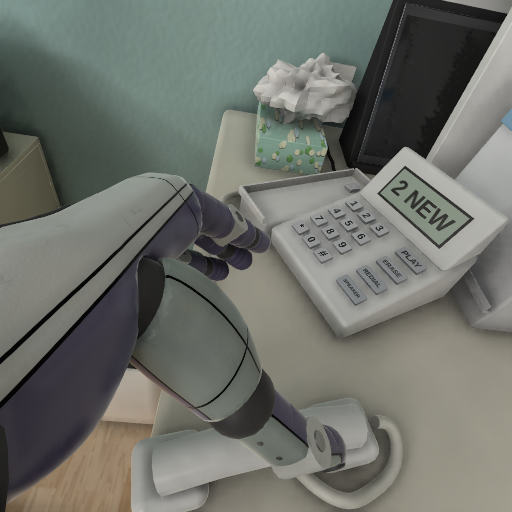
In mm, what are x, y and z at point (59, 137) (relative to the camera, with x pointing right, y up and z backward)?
(-463, 279, -797)

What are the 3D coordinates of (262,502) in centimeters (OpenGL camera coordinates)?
(0.5, -18.3, -25.2)

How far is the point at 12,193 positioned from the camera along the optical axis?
0.704 meters

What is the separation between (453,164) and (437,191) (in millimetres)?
167

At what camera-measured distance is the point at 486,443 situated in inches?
12.17

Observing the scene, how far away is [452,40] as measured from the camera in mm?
521

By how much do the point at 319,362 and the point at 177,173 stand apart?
661 millimetres

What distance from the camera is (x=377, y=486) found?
0.262 m

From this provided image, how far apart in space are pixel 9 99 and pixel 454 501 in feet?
3.266

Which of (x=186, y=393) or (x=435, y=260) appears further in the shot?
(x=435, y=260)

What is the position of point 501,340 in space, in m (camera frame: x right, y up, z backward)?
(0.288, -0.099, -0.397)

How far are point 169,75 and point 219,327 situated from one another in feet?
2.434

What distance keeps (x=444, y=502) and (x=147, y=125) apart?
2.651ft

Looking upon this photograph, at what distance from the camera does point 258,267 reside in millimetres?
418

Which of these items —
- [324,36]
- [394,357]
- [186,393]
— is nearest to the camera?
[186,393]

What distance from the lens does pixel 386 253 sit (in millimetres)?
391

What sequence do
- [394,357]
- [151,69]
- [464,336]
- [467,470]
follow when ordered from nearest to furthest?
1. [467,470]
2. [394,357]
3. [464,336]
4. [151,69]

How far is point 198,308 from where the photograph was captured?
8.3 centimetres

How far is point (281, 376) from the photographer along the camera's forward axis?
0.324m

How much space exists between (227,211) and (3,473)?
0.122m

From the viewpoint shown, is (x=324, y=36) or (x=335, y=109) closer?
(x=335, y=109)

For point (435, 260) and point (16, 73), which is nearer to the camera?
point (435, 260)

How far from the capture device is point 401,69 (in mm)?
540
